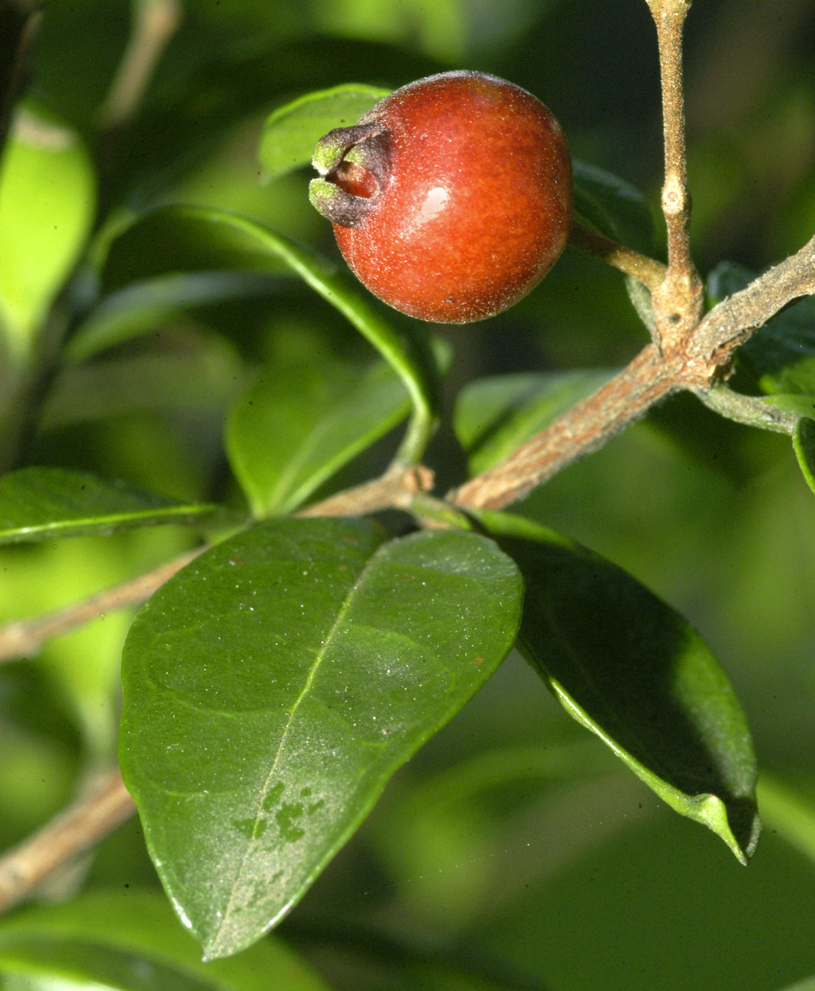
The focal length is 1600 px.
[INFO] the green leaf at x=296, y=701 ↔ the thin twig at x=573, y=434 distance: 27 mm
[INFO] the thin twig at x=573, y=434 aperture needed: 3 mm
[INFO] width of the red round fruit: 13 mm
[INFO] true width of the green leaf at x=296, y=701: 15 mm
